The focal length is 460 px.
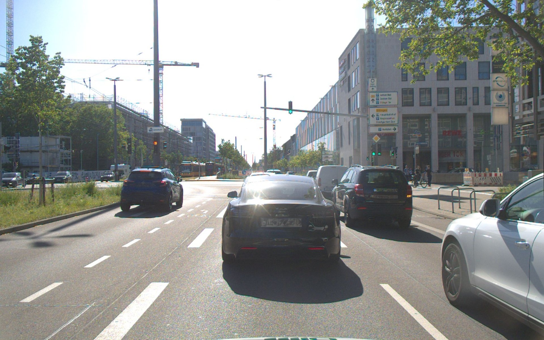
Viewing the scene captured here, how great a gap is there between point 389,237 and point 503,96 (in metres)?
21.9

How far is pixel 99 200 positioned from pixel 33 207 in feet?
11.1

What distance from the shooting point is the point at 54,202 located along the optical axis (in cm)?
1691

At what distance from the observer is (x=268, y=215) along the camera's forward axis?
6.65 m

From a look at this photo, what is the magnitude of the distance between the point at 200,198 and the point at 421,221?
44.2 ft

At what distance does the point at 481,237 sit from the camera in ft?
16.0

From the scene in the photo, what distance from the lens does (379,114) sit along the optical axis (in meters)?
32.3

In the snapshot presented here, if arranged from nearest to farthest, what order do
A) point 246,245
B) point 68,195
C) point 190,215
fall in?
point 246,245
point 190,215
point 68,195

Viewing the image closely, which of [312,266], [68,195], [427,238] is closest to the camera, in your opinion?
[312,266]

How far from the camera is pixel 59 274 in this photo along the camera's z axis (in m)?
6.73

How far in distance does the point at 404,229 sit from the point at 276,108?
20812 millimetres

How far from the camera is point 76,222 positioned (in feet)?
43.5

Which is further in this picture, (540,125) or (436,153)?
(436,153)

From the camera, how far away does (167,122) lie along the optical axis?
3212 cm

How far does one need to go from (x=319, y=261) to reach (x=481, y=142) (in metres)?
69.6

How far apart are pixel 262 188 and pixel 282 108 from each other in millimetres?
25299

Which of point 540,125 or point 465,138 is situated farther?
point 465,138

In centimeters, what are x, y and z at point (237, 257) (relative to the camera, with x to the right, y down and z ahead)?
(-58, 128, 683)

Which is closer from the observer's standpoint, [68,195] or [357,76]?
[68,195]

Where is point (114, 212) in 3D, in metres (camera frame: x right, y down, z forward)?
(-5.75, 1.55, 16.24)

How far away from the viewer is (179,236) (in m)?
10.7

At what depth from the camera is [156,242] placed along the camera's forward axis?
32.5ft

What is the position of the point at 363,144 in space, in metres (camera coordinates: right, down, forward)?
(12.65, -3.21, 66.82)
